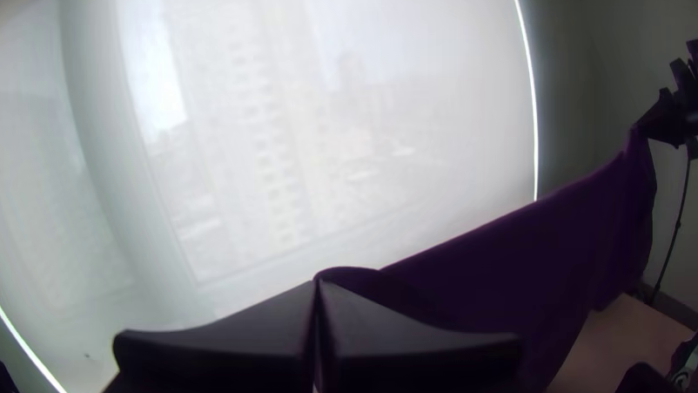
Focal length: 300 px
Input: What's the z-distance of the point at (137, 82) from the camera?
Output: 48.4 cm or so.
Input: How far apart, point to point, are the point at (459, 164) and the point at (137, 82)?
Output: Best guess: 96.9 cm.
Input: The point at (458, 89): more than 50 cm from the lens or not? (yes/no)
Output: Yes
Input: Which is the closer of the two, the point at (306, 10) or the point at (455, 14)?
Output: I'd say the point at (306, 10).
